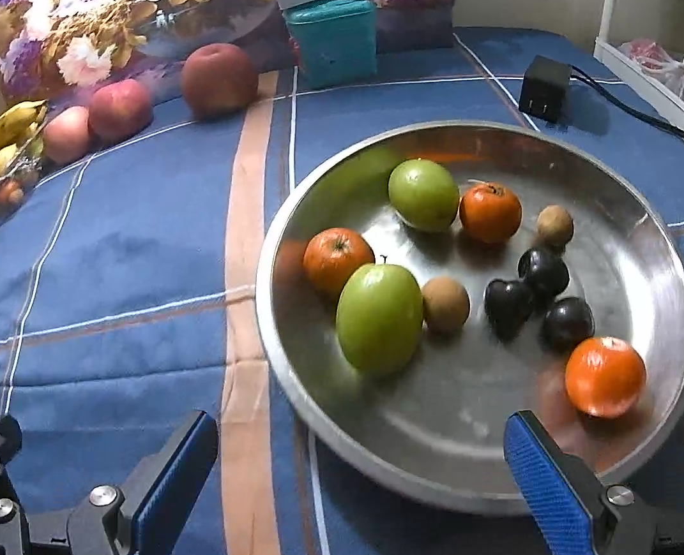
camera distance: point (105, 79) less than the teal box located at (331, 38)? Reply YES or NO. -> NO
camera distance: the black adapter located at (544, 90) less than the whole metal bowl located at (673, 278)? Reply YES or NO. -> NO
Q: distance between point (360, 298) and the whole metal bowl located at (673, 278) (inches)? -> Around 6.8 in.
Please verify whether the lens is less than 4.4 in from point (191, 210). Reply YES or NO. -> NO
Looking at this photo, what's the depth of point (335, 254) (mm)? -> 192 mm from the camera.
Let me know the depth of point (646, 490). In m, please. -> I'd estimate 0.123 m.
